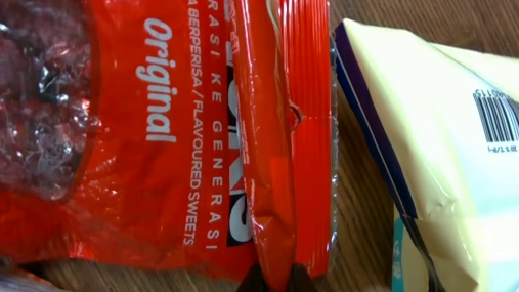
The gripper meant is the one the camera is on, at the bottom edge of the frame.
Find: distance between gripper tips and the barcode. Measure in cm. 7.6 cm.
